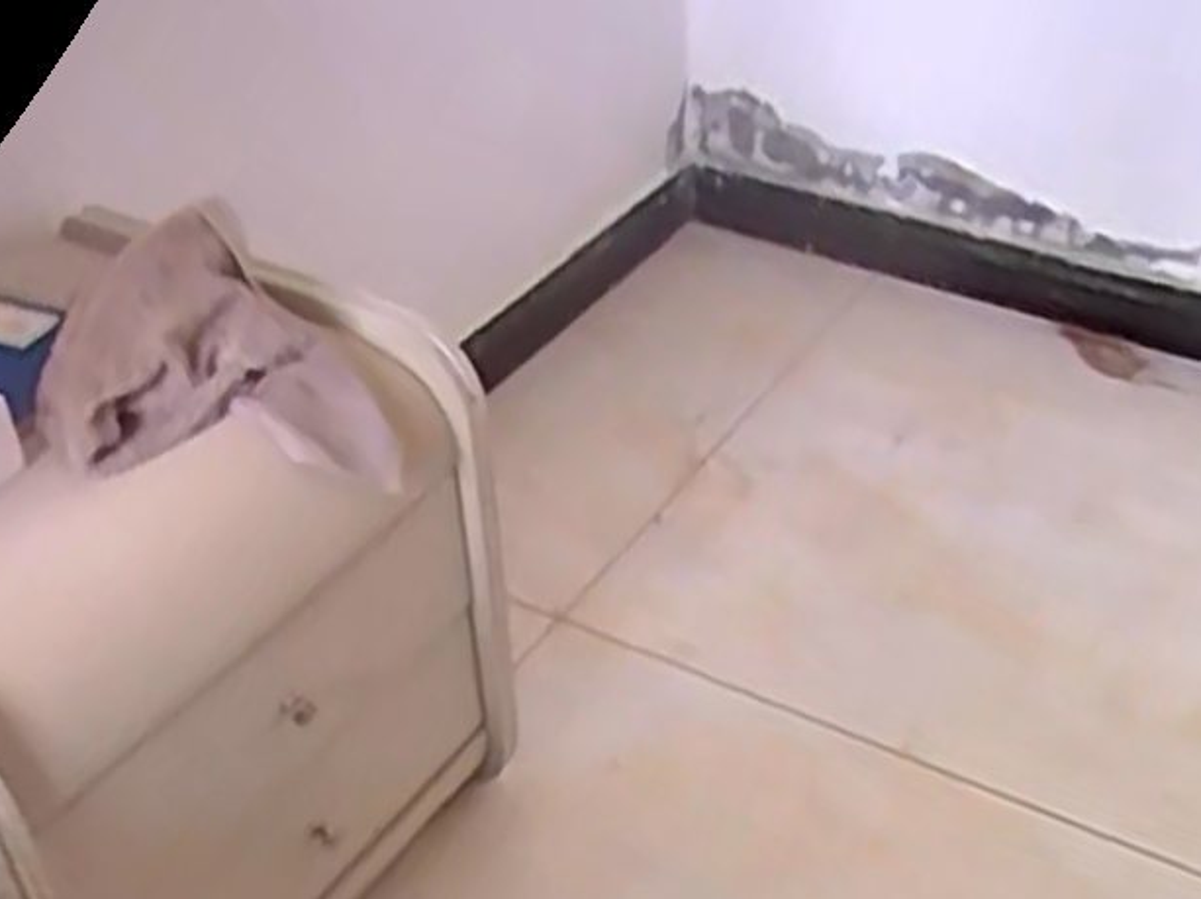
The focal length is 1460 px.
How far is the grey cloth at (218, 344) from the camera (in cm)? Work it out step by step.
Edge pixels: (33, 426), (393, 429)
Physical span ≈ 23.6 cm
Span in the image = √((393 − 33)² + (429 − 426)²) = 360 px
Depth = focal length × physical span ÷ span in the image = 1460 × 23.6 ÷ 360 = 95.7 cm
